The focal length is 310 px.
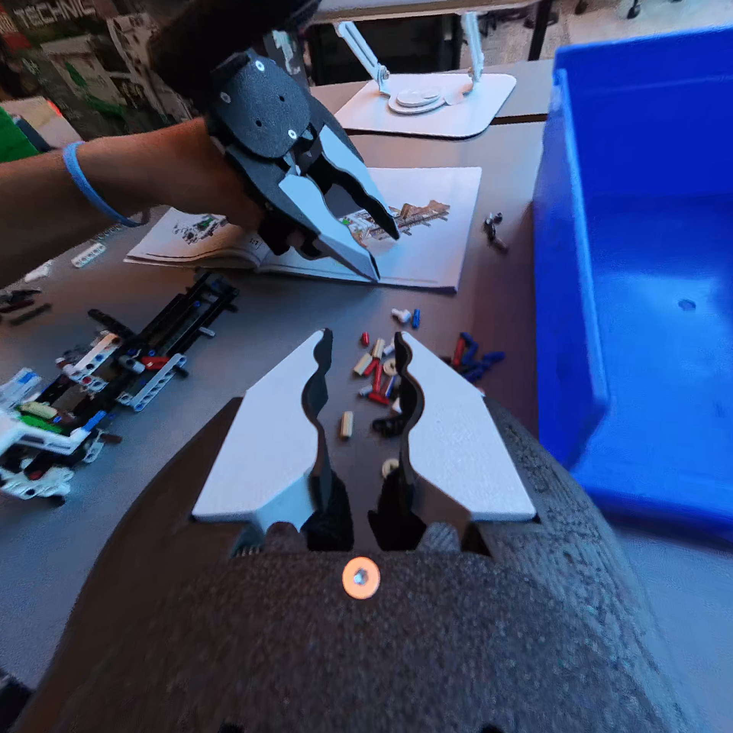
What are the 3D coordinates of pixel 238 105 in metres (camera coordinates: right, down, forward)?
(-0.079, -0.160, 0.188)

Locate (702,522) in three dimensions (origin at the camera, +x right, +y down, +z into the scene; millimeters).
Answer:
(133, 62, 122)

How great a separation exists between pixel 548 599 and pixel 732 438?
0.209m

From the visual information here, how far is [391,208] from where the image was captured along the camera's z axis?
1.059 feet

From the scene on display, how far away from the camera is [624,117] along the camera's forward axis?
235 millimetres

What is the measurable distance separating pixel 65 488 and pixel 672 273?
0.465 meters

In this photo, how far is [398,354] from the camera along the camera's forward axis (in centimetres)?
12.8

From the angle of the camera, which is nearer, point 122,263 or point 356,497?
point 356,497

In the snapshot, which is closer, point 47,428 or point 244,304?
point 47,428

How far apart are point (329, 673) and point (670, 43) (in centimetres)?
36.5

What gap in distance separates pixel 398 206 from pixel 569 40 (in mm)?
2998

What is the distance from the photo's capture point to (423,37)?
3.334 ft

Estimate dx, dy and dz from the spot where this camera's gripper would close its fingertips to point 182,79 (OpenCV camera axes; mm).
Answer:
(-107, -153, 28)

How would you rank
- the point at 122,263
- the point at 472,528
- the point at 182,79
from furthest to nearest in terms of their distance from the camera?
the point at 122,263 → the point at 182,79 → the point at 472,528

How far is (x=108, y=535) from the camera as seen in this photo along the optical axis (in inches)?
7.94

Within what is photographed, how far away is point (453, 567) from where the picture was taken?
0.051 meters

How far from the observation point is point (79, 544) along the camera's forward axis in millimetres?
202

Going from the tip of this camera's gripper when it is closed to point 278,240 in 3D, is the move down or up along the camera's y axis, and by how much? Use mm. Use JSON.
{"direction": "up", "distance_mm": 88}

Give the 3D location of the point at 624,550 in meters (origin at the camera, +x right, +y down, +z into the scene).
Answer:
(0.129, 0.092, 0.154)

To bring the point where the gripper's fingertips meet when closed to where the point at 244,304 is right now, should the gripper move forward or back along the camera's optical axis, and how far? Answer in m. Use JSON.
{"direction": "forward", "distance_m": 0.138}

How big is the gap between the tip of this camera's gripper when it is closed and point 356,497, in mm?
102

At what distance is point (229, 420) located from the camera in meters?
0.085

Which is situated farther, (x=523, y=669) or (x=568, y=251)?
(x=568, y=251)

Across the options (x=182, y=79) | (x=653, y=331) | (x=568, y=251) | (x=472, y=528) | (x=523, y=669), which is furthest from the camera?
(x=653, y=331)

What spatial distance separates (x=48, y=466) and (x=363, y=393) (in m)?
0.216

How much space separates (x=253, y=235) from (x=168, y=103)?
0.234 metres

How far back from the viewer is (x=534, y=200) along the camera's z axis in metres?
0.281
